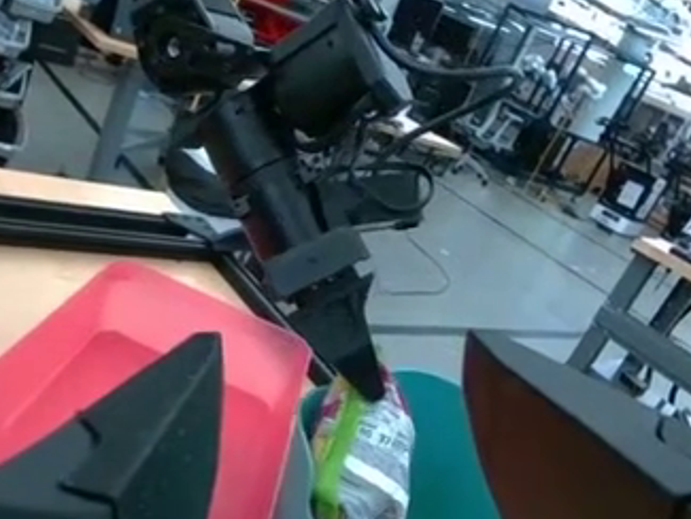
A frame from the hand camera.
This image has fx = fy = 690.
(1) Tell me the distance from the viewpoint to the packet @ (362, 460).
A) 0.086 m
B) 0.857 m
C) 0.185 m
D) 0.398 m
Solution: D)
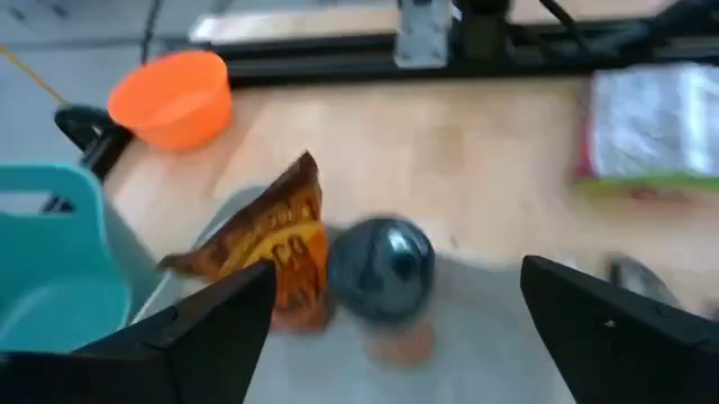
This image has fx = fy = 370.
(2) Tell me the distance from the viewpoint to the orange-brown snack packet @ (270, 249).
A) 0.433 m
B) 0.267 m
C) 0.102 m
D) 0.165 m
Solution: D)
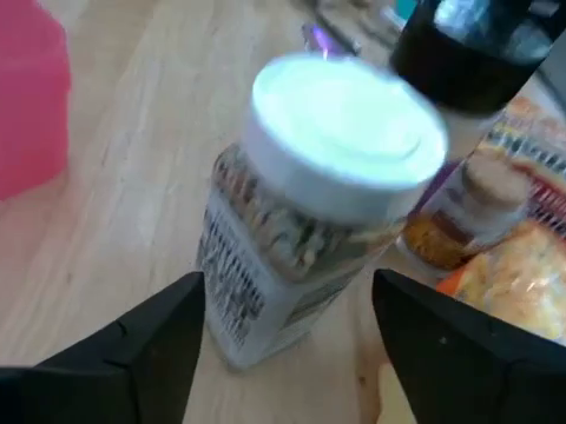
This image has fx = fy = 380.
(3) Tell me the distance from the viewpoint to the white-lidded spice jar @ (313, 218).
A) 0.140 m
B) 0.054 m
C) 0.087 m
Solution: C)
